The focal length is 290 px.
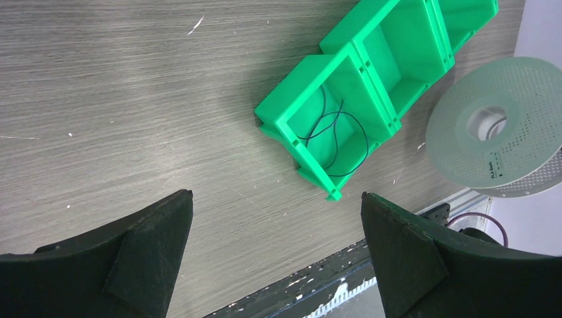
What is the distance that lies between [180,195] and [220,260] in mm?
286

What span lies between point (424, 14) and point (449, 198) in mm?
461

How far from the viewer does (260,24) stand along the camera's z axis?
323mm

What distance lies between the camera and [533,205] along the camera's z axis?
68.6 cm

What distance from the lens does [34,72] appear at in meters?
0.240

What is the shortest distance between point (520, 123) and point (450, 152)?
10.1cm

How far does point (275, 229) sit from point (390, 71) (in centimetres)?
29.7

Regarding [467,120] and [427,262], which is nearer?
[427,262]

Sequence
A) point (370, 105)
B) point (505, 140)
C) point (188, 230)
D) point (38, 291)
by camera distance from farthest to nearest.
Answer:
point (505, 140) → point (370, 105) → point (188, 230) → point (38, 291)

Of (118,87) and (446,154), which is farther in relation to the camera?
(446,154)

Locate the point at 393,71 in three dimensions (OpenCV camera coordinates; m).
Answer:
(0.176, -0.138, 0.444)

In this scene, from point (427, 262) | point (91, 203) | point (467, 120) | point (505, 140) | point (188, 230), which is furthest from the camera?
point (467, 120)

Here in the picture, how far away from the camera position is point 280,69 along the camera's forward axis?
0.351 metres

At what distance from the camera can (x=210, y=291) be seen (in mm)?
398

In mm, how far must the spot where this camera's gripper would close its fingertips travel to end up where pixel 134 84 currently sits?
213

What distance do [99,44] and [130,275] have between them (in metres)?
0.249

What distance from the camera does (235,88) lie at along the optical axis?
33.1 cm

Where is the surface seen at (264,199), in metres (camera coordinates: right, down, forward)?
(-0.022, 0.053, 0.397)

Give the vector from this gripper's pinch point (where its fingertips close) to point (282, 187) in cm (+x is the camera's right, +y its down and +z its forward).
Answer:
(0.5, 1.9, 25.6)

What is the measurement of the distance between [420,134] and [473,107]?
10.6 cm

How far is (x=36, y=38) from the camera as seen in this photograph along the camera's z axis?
0.234m

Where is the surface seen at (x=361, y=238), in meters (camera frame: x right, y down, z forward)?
(0.150, 0.144, 0.532)

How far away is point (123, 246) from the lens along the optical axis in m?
0.083

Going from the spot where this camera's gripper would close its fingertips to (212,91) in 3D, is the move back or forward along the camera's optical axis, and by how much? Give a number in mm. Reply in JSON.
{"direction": "forward", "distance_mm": 169}

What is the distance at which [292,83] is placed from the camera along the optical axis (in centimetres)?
32.2

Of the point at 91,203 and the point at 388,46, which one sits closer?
the point at 91,203

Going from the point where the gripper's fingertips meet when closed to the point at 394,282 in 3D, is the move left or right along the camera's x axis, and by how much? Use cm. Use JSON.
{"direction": "right", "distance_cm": 4.4}
